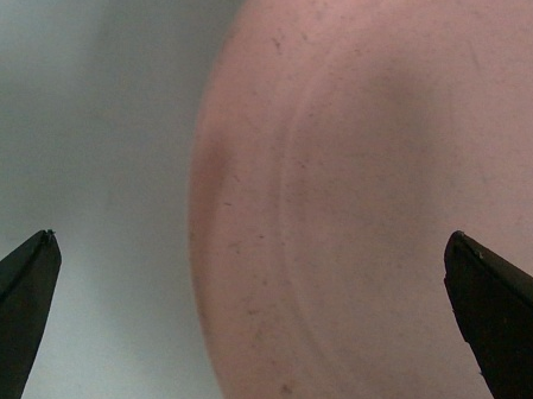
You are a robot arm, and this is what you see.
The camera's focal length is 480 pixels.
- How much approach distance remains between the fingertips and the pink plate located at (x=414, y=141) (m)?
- 0.056m.
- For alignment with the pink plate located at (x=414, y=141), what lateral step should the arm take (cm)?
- 6.2cm right.
